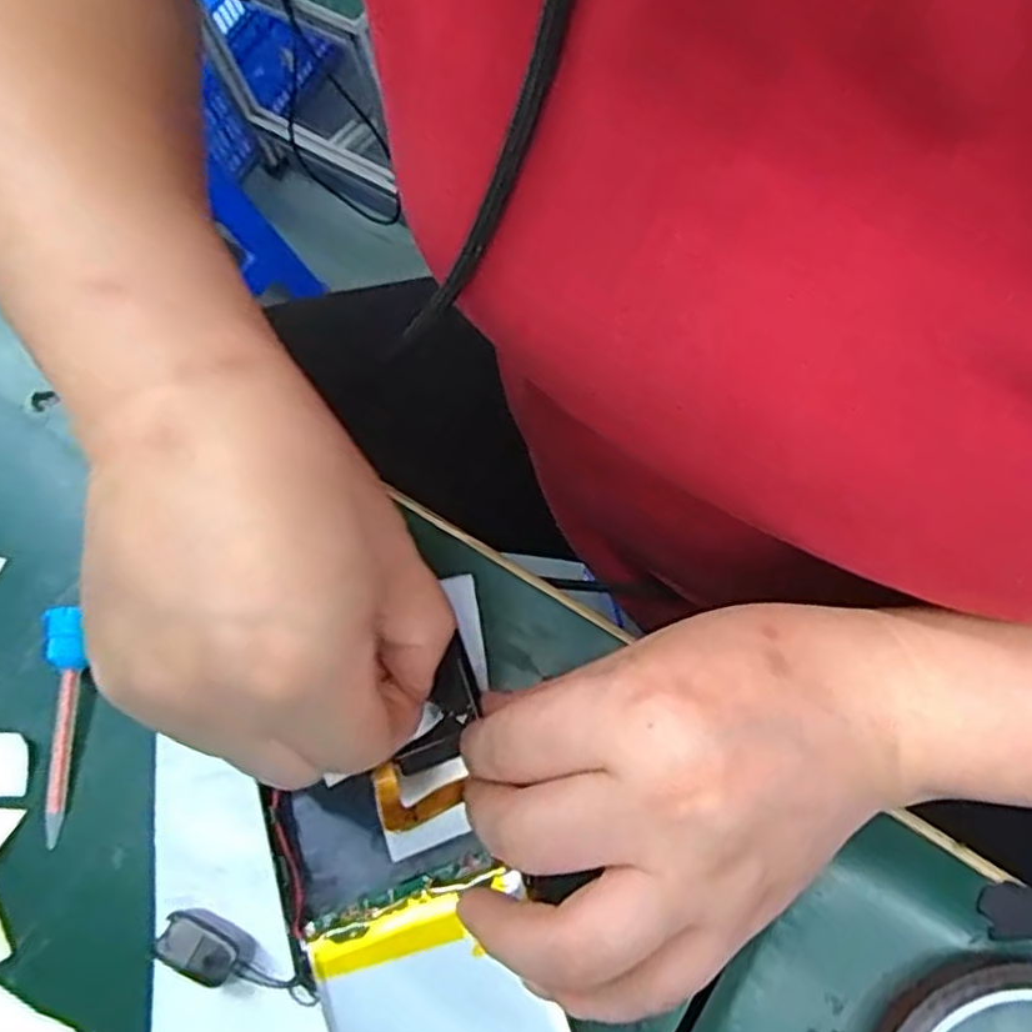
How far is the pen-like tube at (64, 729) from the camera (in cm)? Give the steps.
Edges: (55, 606), (55, 845)
Real size ≈ 7.9 cm
Apparent size = 845 - 606 = 239 px
Focal length ≈ 800 px
Distance from the camera = focal length × real size / apparent size = 800 × 7.9 / 239 = 26.4 cm
